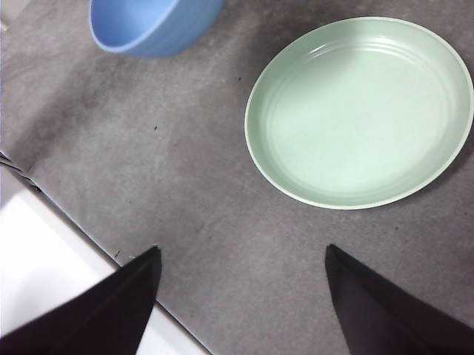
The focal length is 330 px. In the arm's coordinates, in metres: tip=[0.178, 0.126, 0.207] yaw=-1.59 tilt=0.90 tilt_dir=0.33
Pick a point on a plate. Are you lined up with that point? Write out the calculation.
Plate: pixel (362, 111)
Where the gripper would land if lowered vertically: (332, 304)
Gap right in the picture: about 0.050 m
Gap up in the picture: about 0.175 m
Picture right, in the arm's axes = (cos(yaw), sin(yaw)) = (cos(-1.59), sin(-1.59)) = (-0.019, -1.000)
Picture up, in the arm's axes = (-sin(yaw), cos(yaw)) = (1.000, -0.019)
Move = gap right * picture right + gap up * picture up = 0.050 * (-0.019, -1.000) + 0.175 * (1.000, -0.019) = (0.174, -0.053) m
Target = tip + move = (0.178, 0.126) + (0.174, -0.053) = (0.352, 0.073) m
Distance to move = sqrt(0.174^2 + (-0.053)^2) = 0.182 m
Lined up (within 0.02 m)? 0.182 >= 0.02, so no
